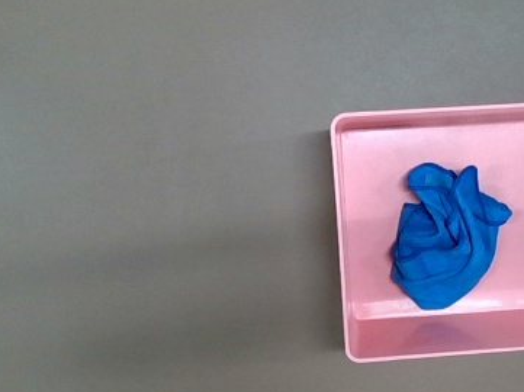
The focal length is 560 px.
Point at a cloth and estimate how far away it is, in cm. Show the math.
Location: (444, 248)
Edges: (436, 308), (465, 168)
Size in pixels = sqrt((465 - 436)**2 + (308 - 168)**2) = 143 px
Real size ~ 15.8 cm
Distance = focal length * real size / size in pixels = 560 * 15.8 / 143 = 61.9 cm
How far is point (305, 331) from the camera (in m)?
0.646
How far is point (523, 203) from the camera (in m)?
0.626
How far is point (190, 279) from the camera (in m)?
0.631
